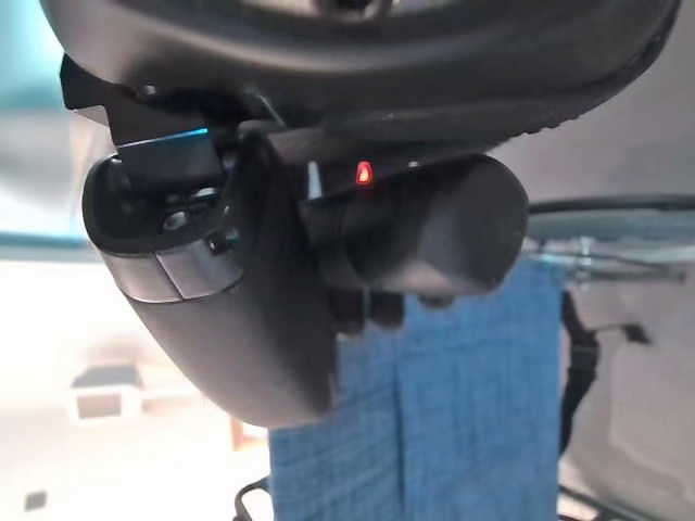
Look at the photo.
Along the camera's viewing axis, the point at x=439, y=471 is 18.3cm out.
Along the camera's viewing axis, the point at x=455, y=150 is 7.3cm out.
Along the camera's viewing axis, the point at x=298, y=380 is 9.0cm out.
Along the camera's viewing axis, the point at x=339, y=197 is 8.6cm out.
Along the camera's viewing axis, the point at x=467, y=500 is 19.4cm out.
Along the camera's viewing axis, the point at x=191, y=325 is 7.0cm out.
